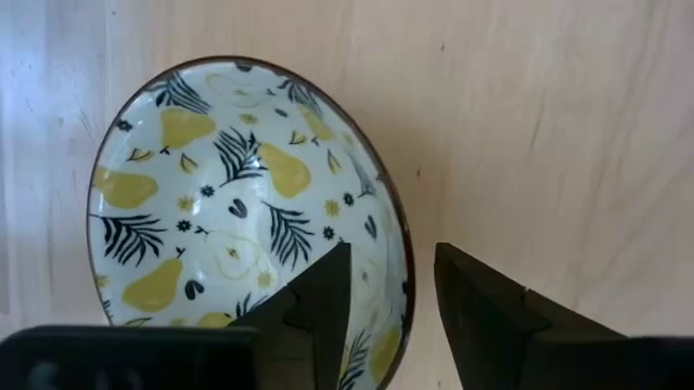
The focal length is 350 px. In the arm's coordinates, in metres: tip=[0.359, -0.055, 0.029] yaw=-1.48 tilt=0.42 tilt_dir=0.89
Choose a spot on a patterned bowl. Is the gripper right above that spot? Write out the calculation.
Patterned bowl: pixel (242, 179)
Where the gripper would land: (392, 249)
Offset right in the image ≈ -0.069 m
Offset up in the image ≈ 0.025 m
Image right, in the arm's axes = (cos(yaw), sin(yaw)) = (cos(-1.48), sin(-1.48)) = (0.091, -0.996)
Image up, in the arm's axes = (-sin(yaw), cos(yaw)) = (0.996, 0.091)
Move = offset right × image right + offset up × image up = -0.069 × (0.091, -0.996) + 0.025 × (0.996, 0.091) = (0.019, 0.071) m
Target = tip + move = (0.359, -0.055) + (0.019, 0.071) = (0.378, 0.016) m
Length of the move = √(0.019² + 0.071²) = 0.073 m
Lined up (within 0.02 m)? 0.073 ≥ 0.02, so no
